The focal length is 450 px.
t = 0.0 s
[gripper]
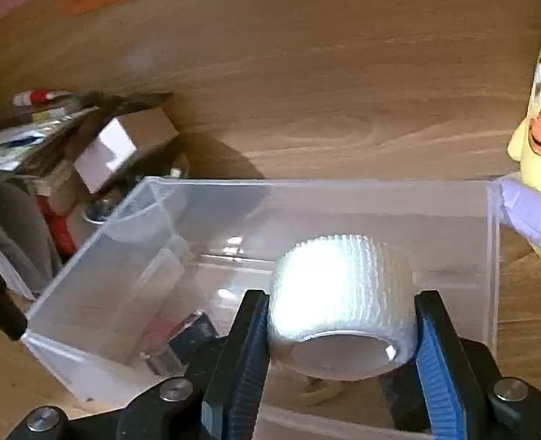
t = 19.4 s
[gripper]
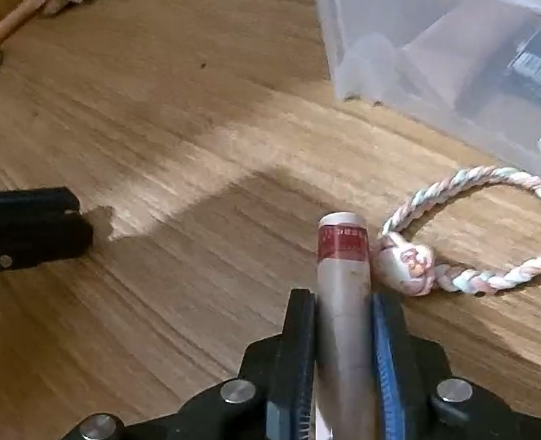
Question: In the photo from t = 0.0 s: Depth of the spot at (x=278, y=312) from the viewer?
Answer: Estimated at 10.9 cm.

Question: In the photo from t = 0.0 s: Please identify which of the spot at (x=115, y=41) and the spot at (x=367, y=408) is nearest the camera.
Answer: That's the spot at (x=367, y=408).

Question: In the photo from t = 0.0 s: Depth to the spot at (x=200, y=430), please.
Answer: Maybe 7.5 cm.

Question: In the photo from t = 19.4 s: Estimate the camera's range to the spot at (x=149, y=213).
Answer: I'd estimate 18.4 cm.

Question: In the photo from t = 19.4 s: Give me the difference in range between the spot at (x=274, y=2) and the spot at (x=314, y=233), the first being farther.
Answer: Just about 9.9 cm.

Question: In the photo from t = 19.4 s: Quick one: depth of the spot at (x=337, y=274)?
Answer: It's roughly 12.1 cm from the lens.

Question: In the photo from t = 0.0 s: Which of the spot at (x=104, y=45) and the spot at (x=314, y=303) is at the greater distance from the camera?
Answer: The more distant is the spot at (x=104, y=45).

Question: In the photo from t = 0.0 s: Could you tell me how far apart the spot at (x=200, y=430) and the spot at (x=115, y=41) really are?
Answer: Around 39.1 cm.

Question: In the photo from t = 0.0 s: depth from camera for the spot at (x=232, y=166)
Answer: Looks like 42.8 cm.

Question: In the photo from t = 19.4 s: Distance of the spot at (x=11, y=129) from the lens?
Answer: It's roughly 25.2 cm from the lens.

